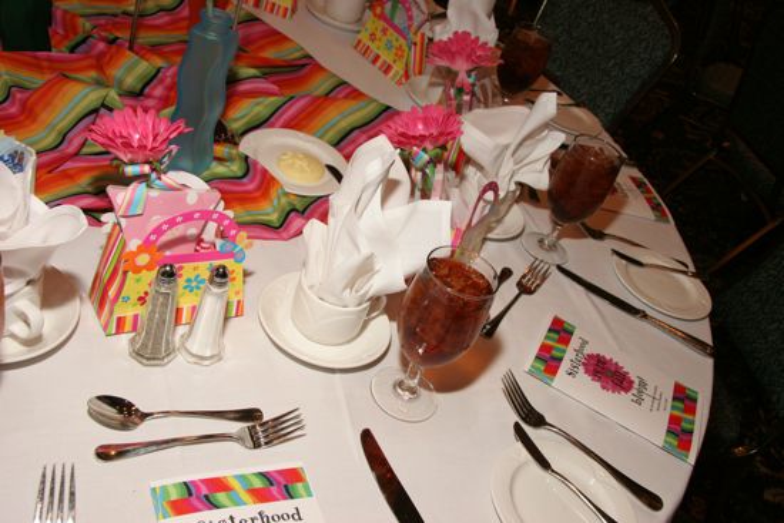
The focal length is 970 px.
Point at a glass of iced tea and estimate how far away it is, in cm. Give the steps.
Position in the image: (435, 328)
Endpoints: (392, 415), (471, 254)
Size in pixels = √((471 − 392)² + (415 − 254)²) = 179 px
Physical size ≈ 16.2 cm
Distance = focal length × physical size / size in pixels = 970 × 16.2 / 179 = 87.8 cm
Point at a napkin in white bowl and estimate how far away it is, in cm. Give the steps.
Position in the image: (371, 231)
Endpoints: (332, 304), (404, 167)
Size in pixels = √((404 − 332)² + (304 − 167)²) = 155 px
Physical size ≈ 14.3 cm
Distance = focal length × physical size / size in pixels = 970 × 14.3 / 155 = 89.5 cm
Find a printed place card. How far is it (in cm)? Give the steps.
Position in the image: (619, 386)
Endpoints: (542, 341), (694, 432)
Size in pixels = √((694 − 542)² + (432 − 341)²) = 177 px
Physical size ≈ 19.0 cm
Distance = focal length × physical size / size in pixels = 970 × 19.0 / 177 = 104.1 cm
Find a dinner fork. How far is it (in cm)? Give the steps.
Position in the image: (240, 436)
Endpoints: (96, 453), (304, 426)
Size in pixels = √((304 − 96)² + (453 − 426)²) = 210 px
Physical size ≈ 18.2 cm
Distance = focal length × physical size / size in pixels = 970 × 18.2 / 210 = 84.1 cm
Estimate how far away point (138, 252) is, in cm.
86.2
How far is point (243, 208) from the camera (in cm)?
108.3
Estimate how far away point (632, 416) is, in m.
1.001
